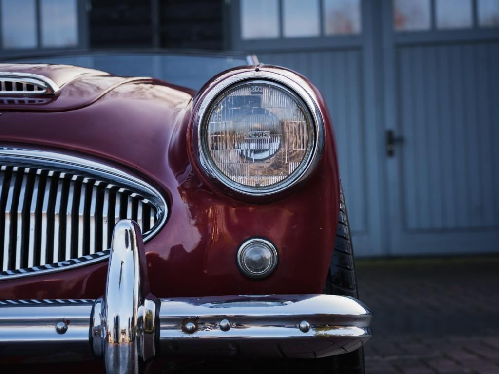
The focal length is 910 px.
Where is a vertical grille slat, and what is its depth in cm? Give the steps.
Location: (16, 218)
Endpoints: (12, 268), (19, 168)
Apparent span = sqrt((19 - 12)**2 + (268 - 168)**2) = 100 px
True span ~ 15.7 cm
Depth = focal length * true span / apparent span = 910 * 15.7 / 100 = 142.9 cm
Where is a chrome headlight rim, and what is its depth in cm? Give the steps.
Location: (280, 84)
Endpoints: (195, 141), (321, 118)
Apparent span = sqrt((321 - 195)**2 + (141 - 118)**2) = 128 px
True span ~ 19.8 cm
Depth = focal length * true span / apparent span = 910 * 19.8 / 128 = 140.8 cm
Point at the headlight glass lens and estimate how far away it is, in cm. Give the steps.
Location: (258, 134)
Endpoints: (204, 140), (313, 127)
Apparent span = sqrt((313 - 204)**2 + (140 - 127)**2) = 110 px
True span ~ 17.0 cm
Depth = focal length * true span / apparent span = 910 * 17.0 / 110 = 140.6 cm
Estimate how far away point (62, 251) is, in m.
1.435
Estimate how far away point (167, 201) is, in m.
1.425
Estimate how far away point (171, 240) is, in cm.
139.5
